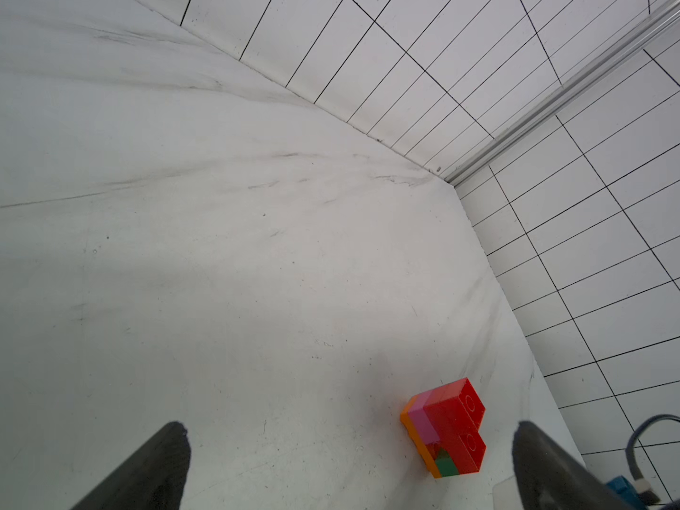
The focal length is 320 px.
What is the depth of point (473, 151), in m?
0.783
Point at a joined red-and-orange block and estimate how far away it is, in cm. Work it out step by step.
Position in the image: (449, 427)
Endpoints: (417, 449), (484, 413)
Size in the image = sqrt((484 - 417)**2 + (449 - 413)**2) = 76 px
Real size ~ 7.0 cm
Distance = focal length * real size / size in the image = 320 * 7.0 / 76 = 29.5 cm
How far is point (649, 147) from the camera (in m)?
0.600
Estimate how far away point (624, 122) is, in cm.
63.0
